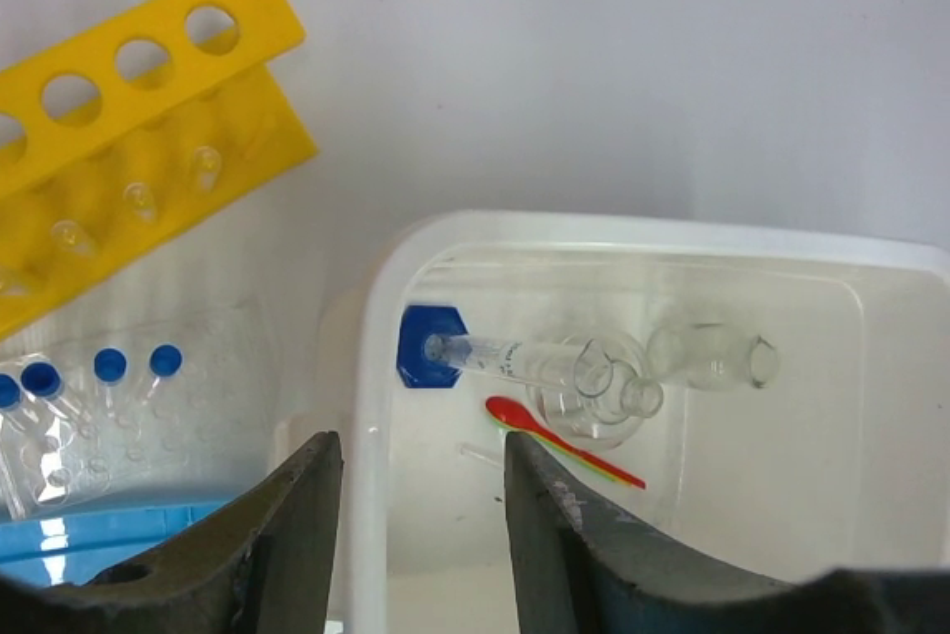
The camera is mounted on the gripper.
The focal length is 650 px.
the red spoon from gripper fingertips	0.287 m.
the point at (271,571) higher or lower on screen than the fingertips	Lower.
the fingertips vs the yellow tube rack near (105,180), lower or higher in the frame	Lower.
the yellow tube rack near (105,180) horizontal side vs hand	Left.
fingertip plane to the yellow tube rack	0.199 m.
